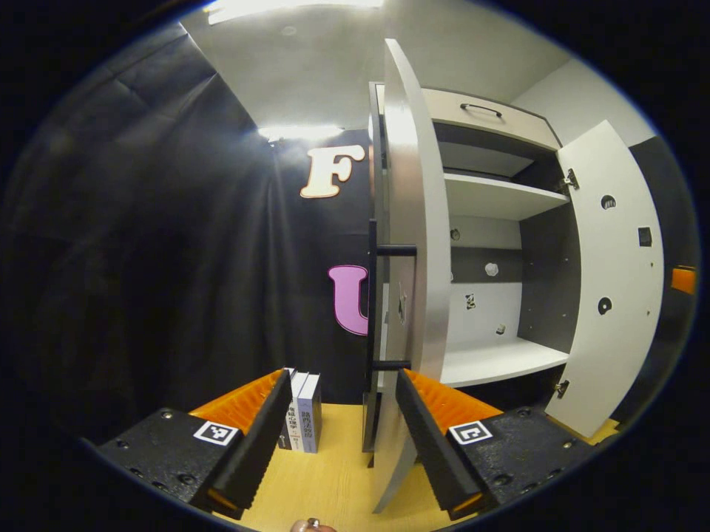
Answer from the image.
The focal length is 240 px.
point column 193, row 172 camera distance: 450mm
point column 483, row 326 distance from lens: 515mm
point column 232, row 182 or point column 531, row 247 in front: point column 531, row 247
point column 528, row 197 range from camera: 330mm
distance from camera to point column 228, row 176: 570mm
